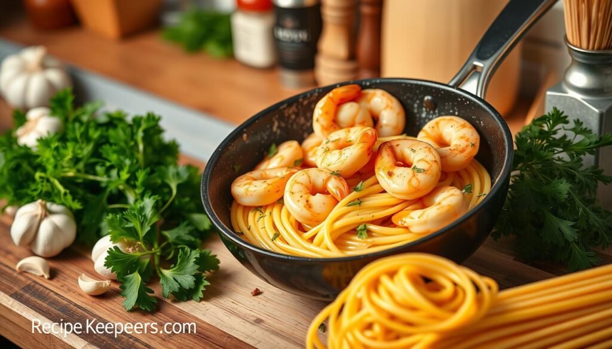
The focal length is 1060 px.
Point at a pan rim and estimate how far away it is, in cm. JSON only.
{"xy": [364, 256], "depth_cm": 71.1}
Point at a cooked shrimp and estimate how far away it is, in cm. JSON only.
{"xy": [433, 210], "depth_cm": 73.2}
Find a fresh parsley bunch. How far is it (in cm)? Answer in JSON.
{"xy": [202, 33], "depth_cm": 129.9}
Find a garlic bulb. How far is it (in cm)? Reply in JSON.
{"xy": [43, 228], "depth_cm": 88.6}
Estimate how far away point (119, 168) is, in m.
0.916
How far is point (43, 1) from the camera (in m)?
1.365
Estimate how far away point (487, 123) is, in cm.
80.9
